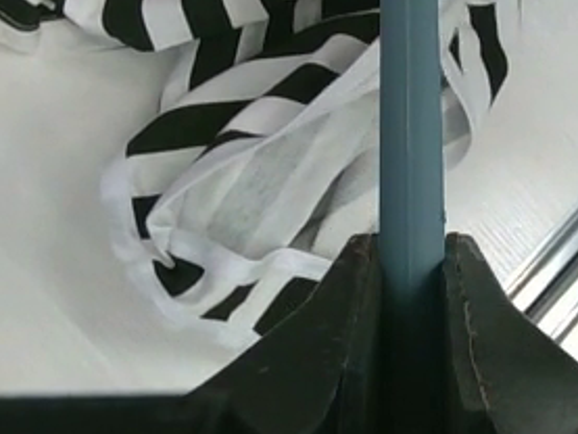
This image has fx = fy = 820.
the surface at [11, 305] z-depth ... 41 cm.
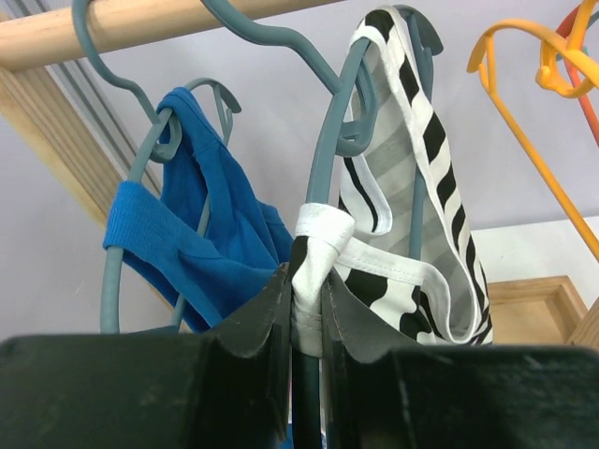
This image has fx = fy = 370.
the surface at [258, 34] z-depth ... 14 cm.
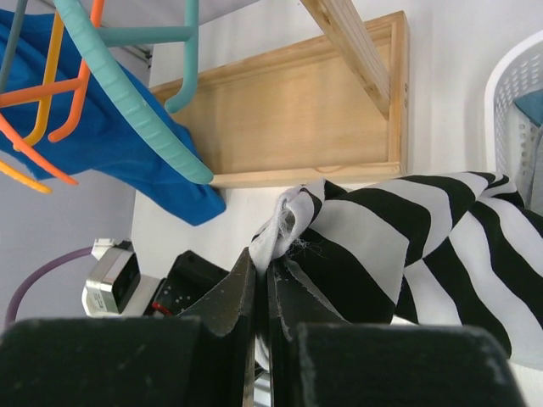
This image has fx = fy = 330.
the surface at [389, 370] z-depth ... 3 cm.
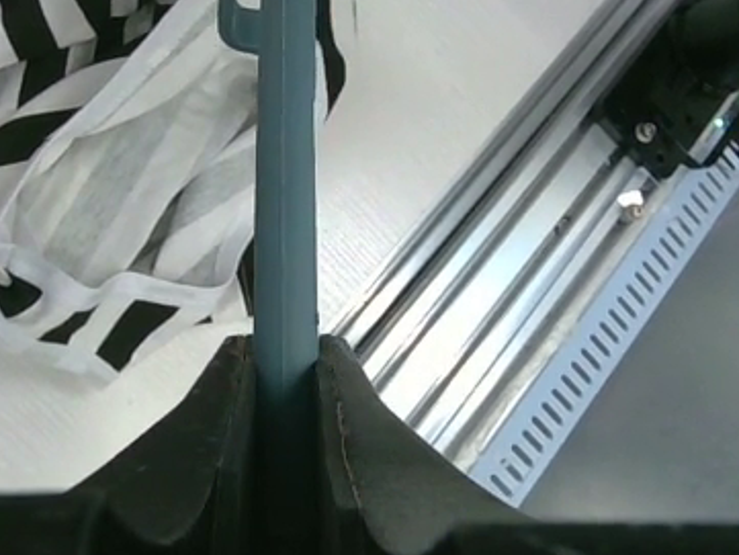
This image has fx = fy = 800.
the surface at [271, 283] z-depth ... 13 cm.
